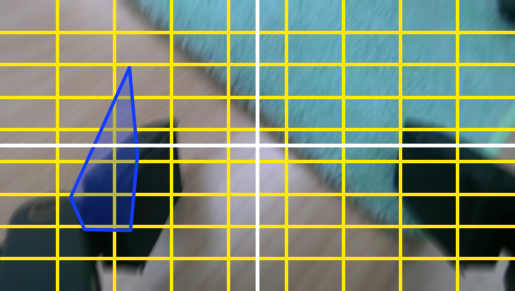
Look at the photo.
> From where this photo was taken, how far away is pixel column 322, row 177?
roughly 11 cm
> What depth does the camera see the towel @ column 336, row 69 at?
roughly 11 cm
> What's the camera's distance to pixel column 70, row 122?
roughly 12 cm
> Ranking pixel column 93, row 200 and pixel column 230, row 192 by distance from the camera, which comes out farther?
pixel column 230, row 192
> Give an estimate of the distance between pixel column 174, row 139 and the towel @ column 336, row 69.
roughly 7 cm
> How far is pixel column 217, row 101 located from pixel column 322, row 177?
roughly 5 cm
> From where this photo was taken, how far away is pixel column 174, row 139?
roughly 9 cm
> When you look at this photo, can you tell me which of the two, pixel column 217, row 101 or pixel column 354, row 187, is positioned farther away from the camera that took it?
pixel column 217, row 101
